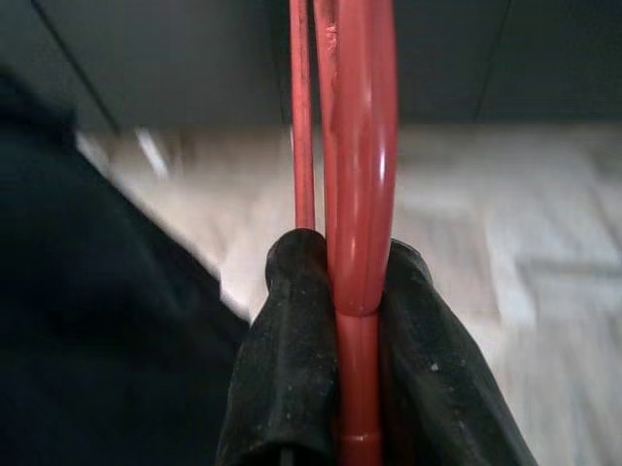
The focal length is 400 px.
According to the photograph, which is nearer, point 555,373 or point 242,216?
point 555,373

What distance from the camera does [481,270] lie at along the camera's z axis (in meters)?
0.829

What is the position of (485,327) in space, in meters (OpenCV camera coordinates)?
(0.330, 0.180, 0.762)

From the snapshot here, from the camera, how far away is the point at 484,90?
2.302ft

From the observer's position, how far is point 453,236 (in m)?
0.878

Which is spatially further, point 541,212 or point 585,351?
point 541,212

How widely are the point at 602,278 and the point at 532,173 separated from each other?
0.956 feet

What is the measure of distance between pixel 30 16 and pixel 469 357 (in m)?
0.870

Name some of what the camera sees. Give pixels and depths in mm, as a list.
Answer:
- red bar (360, 194): 59 mm

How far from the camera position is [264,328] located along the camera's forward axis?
0.204ft

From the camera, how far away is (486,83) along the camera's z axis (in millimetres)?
688

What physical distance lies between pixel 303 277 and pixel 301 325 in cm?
1.1

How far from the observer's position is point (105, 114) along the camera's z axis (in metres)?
0.828

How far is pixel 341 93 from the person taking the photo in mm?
61

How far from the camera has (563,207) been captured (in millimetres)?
893

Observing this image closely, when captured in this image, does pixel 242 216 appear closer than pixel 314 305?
No

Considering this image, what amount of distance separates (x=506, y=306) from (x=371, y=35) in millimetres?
833

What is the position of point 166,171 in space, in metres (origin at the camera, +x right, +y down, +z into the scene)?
(-0.410, -0.177, 1.070)
